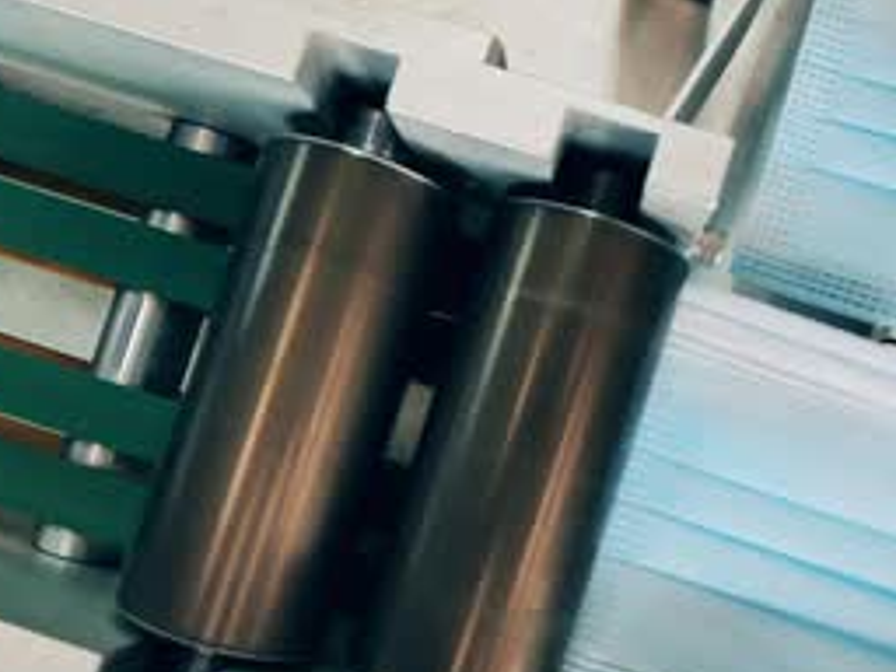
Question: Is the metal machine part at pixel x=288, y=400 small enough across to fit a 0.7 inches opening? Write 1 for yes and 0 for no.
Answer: 0

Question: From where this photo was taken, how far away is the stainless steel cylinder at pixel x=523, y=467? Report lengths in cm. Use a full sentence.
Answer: The z-distance from the camera to the stainless steel cylinder at pixel x=523, y=467 is 28.5 centimetres.

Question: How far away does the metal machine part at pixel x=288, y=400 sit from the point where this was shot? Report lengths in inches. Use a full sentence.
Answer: The metal machine part at pixel x=288, y=400 appears at a camera distance of 11.2 inches.

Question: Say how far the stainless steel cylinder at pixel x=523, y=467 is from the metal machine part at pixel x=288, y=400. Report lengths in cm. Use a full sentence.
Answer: distance from the stainless steel cylinder at pixel x=523, y=467 to the metal machine part at pixel x=288, y=400 is roughly 4.9 centimetres

